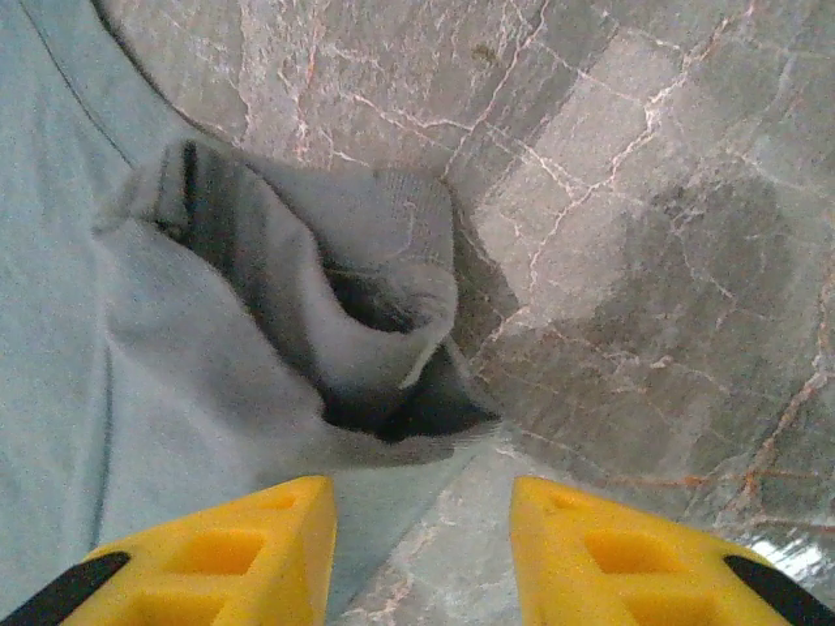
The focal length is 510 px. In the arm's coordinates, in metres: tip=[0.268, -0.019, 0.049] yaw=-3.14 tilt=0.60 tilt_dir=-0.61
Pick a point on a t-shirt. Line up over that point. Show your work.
T-shirt: pixel (300, 300)
Going straight down, the gripper lands at: (485, 446)
Error right in the image ≈ -0.044 m
Error up in the image ≈ 0.033 m
Image right, in the arm's axes = (cos(yaw), sin(yaw)) = (cos(-3.14), sin(-3.14)) = (-1.000, -0.002)
Image up, in the arm's axes = (-sin(yaw), cos(yaw)) = (0.002, -1.000)
Move = error right × image right + error up × image up = -0.044 × (-1.000, -0.002) + 0.033 × (0.002, -1.000) = (0.044, -0.033) m
Goal = tip + move = (0.268, -0.019) + (0.044, -0.033) = (0.312, -0.052) m
Length of the move = √(0.044² + (-0.033)²) = 0.055 m
Lined up before moving (within 0.02 m)? 0.055 ≥ 0.02, so no
